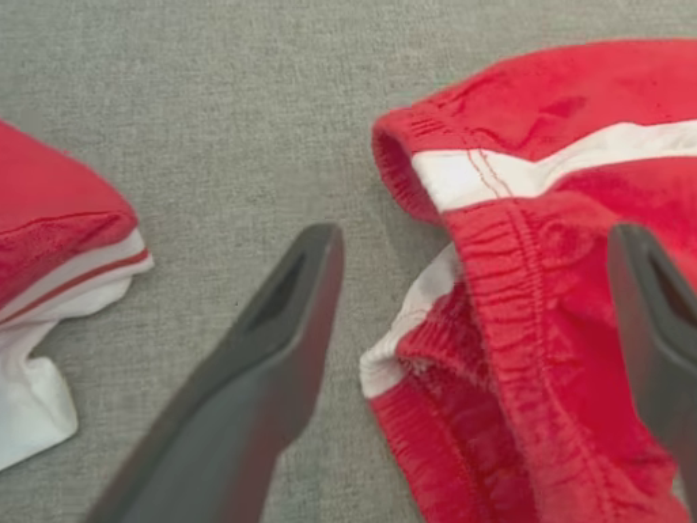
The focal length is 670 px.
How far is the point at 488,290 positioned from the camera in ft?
0.483

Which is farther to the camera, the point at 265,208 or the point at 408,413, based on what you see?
the point at 265,208

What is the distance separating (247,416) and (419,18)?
0.220 meters

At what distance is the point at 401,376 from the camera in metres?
0.190

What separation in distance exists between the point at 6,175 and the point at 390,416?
0.118 meters

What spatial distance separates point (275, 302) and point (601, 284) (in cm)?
8.7

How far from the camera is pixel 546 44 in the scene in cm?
25.3

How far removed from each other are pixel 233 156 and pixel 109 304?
6.1cm

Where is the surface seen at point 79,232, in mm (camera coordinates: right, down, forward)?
(-66, -7, 178)

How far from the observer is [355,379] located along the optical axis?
20.0 centimetres

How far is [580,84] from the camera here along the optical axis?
181 millimetres

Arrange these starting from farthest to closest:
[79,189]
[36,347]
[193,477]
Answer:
[36,347] > [79,189] > [193,477]

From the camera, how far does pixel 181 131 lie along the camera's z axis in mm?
239

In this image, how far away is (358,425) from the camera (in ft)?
0.641

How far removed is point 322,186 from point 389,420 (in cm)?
8.2

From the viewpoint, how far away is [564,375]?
0.484ft

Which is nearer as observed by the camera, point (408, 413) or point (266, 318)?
point (266, 318)

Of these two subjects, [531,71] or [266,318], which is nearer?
[266,318]

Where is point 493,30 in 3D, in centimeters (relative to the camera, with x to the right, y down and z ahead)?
(5.8, -9.3, 25.7)

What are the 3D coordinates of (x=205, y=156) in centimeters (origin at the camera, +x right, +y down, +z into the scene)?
(-4.8, -3.6, 23.4)

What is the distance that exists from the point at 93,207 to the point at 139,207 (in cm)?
4.6

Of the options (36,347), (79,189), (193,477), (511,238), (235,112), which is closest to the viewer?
(193,477)

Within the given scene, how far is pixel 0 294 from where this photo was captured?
17.2cm
